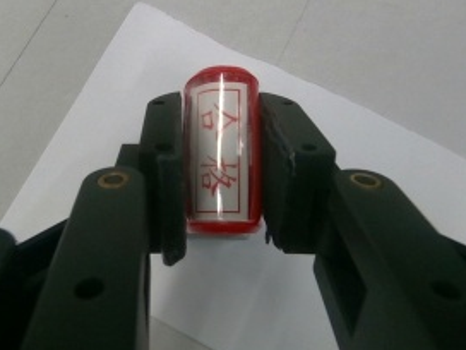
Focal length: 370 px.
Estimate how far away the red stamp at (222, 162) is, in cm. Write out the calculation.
Actual size: about 4.8 cm
Edges: (219, 66), (225, 234)
Apparent size = sqrt((225 - 219)^2 + (234 - 66)^2) = 168 px
Distance = focal length * actual size / apparent size = 370 * 4.8 / 168 = 10.6 cm
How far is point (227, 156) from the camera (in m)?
0.10
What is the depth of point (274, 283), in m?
0.13
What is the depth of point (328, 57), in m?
0.15
